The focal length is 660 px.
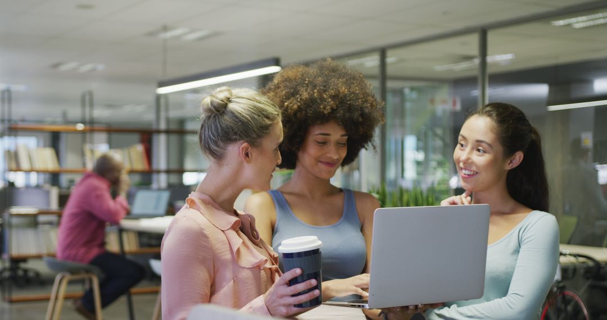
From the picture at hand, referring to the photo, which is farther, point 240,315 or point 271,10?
point 271,10

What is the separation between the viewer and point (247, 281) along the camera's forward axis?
1456mm

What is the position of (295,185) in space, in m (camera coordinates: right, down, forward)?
(-0.03, 0.08, 2.09)

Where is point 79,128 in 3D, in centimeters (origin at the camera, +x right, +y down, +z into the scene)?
(-249, -35, 730)

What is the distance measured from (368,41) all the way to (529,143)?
586 centimetres

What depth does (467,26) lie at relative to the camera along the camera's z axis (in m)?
6.78

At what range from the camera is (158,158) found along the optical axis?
10.9m

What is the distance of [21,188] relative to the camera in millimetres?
7730

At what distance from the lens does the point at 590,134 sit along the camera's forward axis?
4.57m

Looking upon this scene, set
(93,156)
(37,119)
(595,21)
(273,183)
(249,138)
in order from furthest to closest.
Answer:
(37,119), (93,156), (273,183), (595,21), (249,138)

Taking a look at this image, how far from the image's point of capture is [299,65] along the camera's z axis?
2.29m

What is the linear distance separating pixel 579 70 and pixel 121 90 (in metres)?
9.44

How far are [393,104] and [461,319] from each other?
4977mm

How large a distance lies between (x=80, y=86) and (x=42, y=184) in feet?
6.00

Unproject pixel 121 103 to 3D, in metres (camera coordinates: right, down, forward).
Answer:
(-4.00, -1.25, 14.44)

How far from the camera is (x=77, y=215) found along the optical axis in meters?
5.04

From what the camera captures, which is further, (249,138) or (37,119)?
(37,119)

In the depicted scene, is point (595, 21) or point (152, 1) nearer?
point (595, 21)

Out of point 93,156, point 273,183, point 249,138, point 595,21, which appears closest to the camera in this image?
point 249,138

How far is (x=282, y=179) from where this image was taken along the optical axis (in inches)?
207

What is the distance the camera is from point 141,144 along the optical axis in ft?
24.3

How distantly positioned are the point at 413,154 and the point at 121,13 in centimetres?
307

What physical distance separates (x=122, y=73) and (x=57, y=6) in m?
4.36
